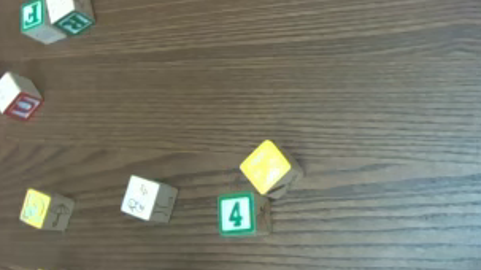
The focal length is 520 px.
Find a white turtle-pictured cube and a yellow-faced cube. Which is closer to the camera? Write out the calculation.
White turtle-pictured cube: pixel (148, 204), depth ≈ 41.0 cm
Yellow-faced cube: pixel (270, 170), depth ≈ 36.9 cm
Depths: 36.9 < 41.0
Closer to the camera: yellow-faced cube
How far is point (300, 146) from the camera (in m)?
0.40
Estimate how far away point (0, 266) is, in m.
0.51
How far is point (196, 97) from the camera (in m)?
0.44
